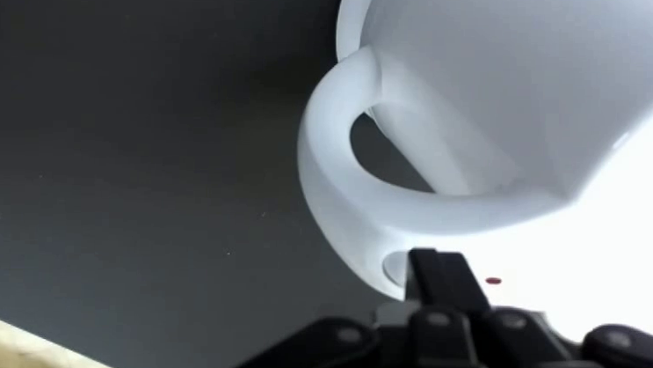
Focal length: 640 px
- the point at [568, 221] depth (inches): 8
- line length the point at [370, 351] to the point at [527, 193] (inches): 4
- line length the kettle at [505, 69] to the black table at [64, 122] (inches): 8
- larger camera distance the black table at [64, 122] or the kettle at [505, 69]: black table
